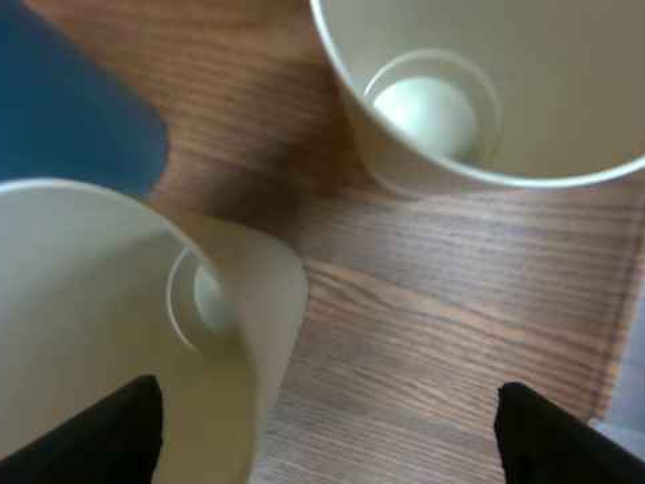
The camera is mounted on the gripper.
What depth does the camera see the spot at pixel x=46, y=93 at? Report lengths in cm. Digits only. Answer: 15.0
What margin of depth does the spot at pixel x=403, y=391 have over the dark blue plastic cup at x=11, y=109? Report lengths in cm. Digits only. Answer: 11.0
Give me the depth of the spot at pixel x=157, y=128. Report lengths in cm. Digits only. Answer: 24.5
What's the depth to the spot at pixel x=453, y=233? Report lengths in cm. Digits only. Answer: 24.1
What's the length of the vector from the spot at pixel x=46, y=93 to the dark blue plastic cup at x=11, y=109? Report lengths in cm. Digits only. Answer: 1.8
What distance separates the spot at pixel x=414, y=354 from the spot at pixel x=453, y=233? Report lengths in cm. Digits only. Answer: 7.1
